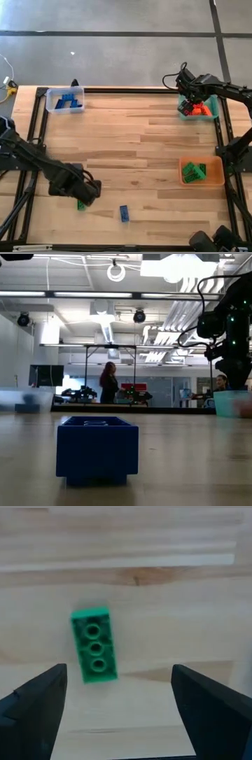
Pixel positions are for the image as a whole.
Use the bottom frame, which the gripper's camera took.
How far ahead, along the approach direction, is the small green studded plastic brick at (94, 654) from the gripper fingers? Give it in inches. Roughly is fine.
About 4 in, forward only.
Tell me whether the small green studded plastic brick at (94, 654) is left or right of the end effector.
Confirmed: left.
